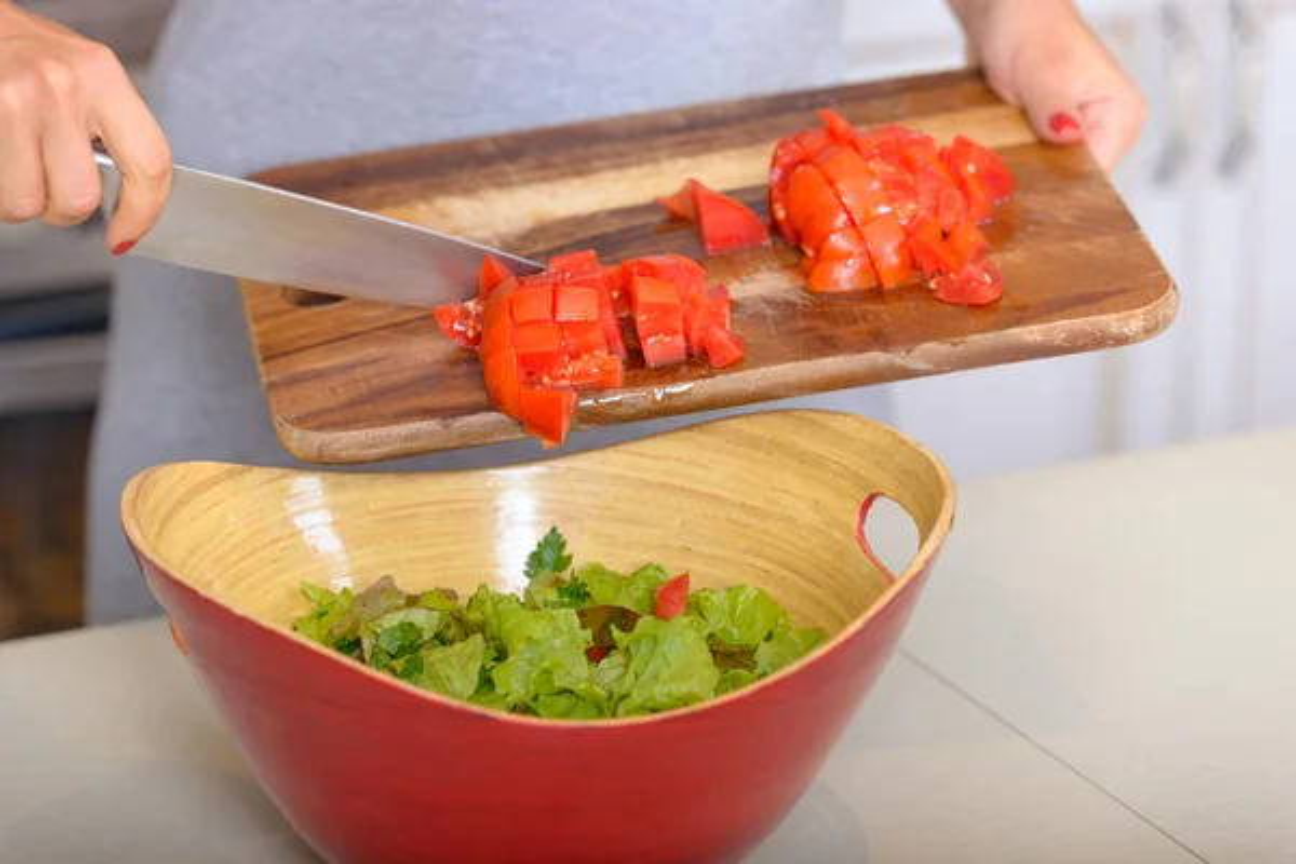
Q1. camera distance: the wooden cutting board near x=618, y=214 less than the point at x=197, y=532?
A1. No.

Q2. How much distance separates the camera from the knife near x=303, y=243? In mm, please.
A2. 1214mm.

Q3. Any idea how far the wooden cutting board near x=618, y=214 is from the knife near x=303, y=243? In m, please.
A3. 0.184m.

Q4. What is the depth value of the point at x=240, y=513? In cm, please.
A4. 113.0cm.

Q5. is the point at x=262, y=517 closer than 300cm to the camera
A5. Yes.

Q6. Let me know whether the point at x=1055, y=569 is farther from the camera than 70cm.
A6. Yes.

